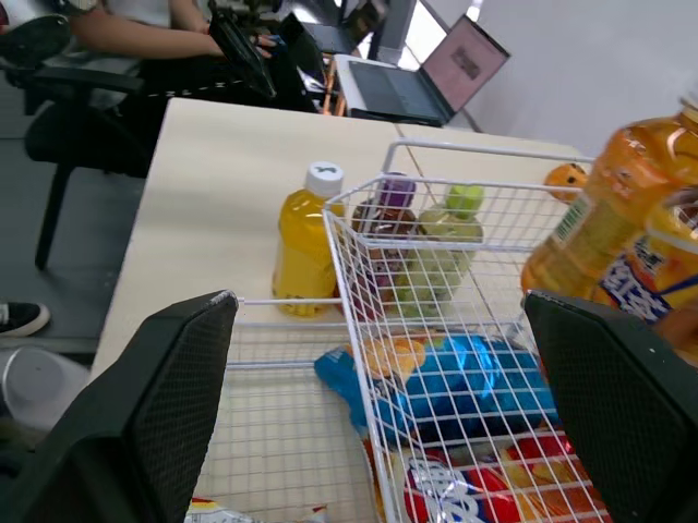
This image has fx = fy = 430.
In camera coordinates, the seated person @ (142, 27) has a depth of 983 mm.
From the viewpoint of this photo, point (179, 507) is 68 mm away.
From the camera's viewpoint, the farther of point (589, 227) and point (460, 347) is point (460, 347).
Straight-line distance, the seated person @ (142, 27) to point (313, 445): 1052 mm.
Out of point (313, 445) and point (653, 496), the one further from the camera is point (313, 445).
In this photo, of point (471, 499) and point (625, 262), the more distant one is point (471, 499).
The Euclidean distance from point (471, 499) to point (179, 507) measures 244 mm.
